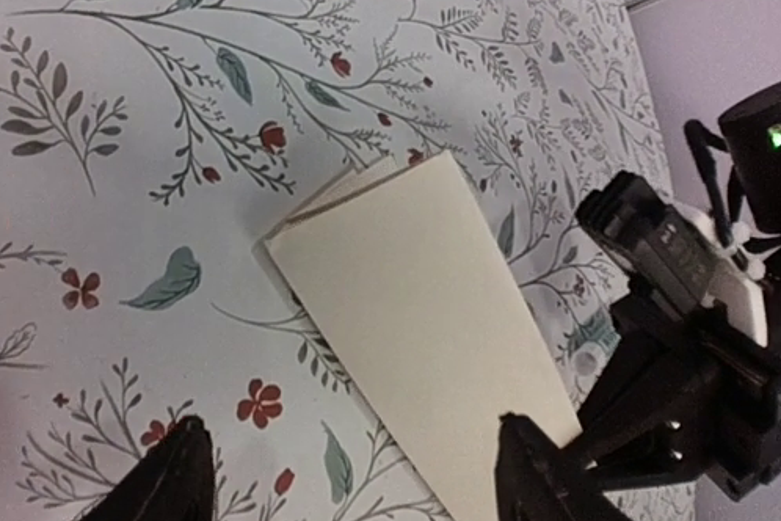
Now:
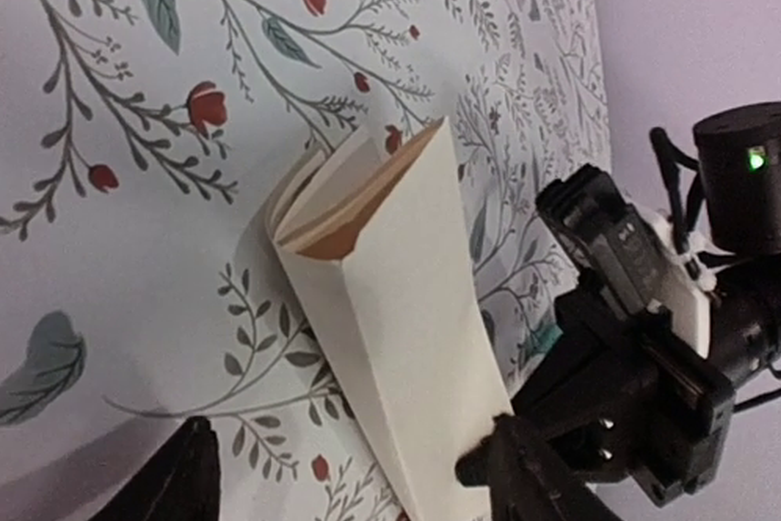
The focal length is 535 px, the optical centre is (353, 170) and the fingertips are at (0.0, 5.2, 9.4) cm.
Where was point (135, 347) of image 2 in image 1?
[231, 275]
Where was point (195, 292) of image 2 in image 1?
[269, 247]
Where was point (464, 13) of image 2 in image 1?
[477, 63]
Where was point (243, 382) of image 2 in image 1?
[304, 311]
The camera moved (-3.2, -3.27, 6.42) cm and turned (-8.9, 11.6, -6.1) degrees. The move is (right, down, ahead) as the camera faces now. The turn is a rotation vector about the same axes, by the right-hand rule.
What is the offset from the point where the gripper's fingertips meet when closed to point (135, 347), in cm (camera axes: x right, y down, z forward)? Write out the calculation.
Match in image 1: (231, 275)
Lens distortion: too large to triangulate
Depth by eye ≈ 9.5 cm
Right of the camera ≈ -4.3 cm
Down from the camera ≈ 3.5 cm
Offset = (right, down, depth) − fingertips = (-4.3, 3.5, 9.5) − (0.0, 5.2, 9.4) = (-4.3, -1.7, 0.1) cm
Between the fingers? maybe
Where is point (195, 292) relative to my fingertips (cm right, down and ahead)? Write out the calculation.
Match in image 1: (269, 247)
Lens distortion: small
With the camera's turn undone = (269, 247) rotated by (8.9, -11.6, 6.1) degrees = (150, 149)
Shift in y = 149 − 292 = -143 px
Pixels from centre = 149 − 170 = -21 px
Depth = (focal length × move down − pixels from centre × move ahead) / shift = (535 × (-3.27) − (-21) × 6.42) / (-143) = (-1749.45 − (-134.82)) / (-143) = -1614.63 / (-143) = 11.3 cm
Right of the camera ≈ -3.5 cm
Down from the camera ≈ 2.7 cm
Offset = (right, down, depth) − fingertips = (-3.5, 2.7, 11.3) − (0.0, 5.2, 9.4) = (-3.5, -2.5, 1.9) cm
Between the fingers? no
